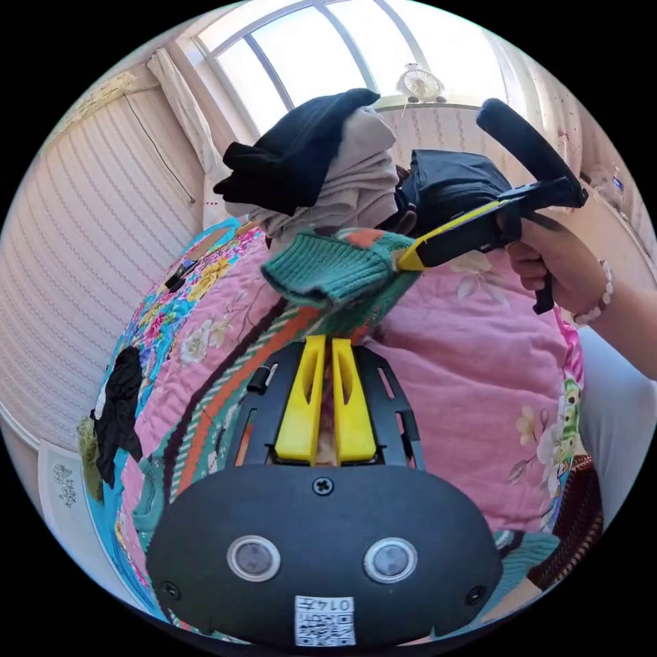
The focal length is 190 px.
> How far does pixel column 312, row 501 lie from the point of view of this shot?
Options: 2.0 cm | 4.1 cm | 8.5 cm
4.1 cm
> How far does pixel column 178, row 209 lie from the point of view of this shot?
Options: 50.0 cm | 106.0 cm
106.0 cm
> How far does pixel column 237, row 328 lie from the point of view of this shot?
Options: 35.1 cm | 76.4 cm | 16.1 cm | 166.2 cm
35.1 cm
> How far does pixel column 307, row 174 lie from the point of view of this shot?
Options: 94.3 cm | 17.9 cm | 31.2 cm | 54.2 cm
17.9 cm
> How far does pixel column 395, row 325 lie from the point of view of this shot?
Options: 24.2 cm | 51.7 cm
24.2 cm
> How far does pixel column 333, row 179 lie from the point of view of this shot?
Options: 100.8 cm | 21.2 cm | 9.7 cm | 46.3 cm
21.2 cm
